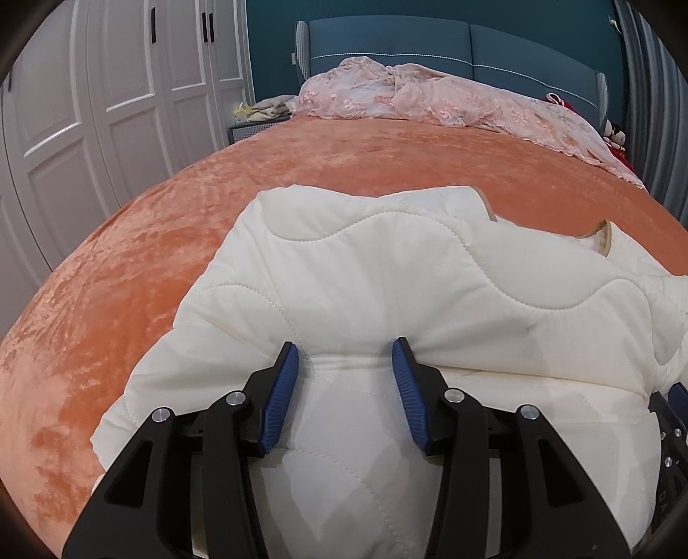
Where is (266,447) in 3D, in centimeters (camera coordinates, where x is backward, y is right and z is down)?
(-6.1, -2.1, 4.7)

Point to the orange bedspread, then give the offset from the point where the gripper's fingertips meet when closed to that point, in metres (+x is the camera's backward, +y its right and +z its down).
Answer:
[171,223], offset (-0.130, -0.201, -0.101)

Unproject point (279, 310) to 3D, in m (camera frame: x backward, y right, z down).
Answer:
(-0.122, -0.030, 0.014)

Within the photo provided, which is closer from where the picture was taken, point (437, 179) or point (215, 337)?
point (215, 337)

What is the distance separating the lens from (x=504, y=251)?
0.334 ft

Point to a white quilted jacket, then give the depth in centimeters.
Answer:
(387,267), 11.8 centimeters

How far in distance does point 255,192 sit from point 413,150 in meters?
0.317

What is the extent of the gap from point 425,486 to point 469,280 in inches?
3.31

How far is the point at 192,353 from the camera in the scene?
0.337 feet

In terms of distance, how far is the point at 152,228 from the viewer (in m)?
0.258

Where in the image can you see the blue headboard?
[430,43]

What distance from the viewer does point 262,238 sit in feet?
0.463

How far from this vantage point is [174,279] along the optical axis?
18.1 centimetres

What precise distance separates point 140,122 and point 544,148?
159.3 centimetres

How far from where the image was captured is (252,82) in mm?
1376

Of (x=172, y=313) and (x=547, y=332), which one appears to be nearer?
(x=547, y=332)

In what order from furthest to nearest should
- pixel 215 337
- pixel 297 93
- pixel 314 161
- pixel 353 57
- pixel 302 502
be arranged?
pixel 297 93, pixel 353 57, pixel 314 161, pixel 215 337, pixel 302 502

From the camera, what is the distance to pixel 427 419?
67 millimetres

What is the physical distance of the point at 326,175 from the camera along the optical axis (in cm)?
34.6

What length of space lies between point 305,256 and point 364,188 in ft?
0.659
